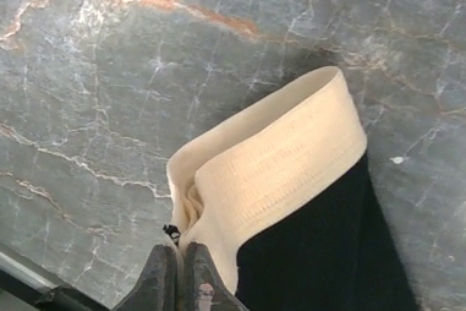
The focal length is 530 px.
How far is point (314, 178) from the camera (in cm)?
19.4
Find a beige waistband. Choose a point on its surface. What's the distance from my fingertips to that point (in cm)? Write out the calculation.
Where the fingertips would meet: pixel (181, 257), depth ≈ 14.9 cm
Beige waistband: pixel (268, 159), depth ≈ 18.7 cm
Ahead = object depth - fingertip depth = 18.7 - 14.9 = 3.8 cm
Right of the fingertips ≈ 3.0 cm
Down from the fingertips ≈ -3.0 cm
Total distance = √(ahead² + right² + down²) = √(3.8² + 3.0² + (-3.0)²) = 5.7 cm
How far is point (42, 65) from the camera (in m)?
0.226
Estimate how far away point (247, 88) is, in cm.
21.7
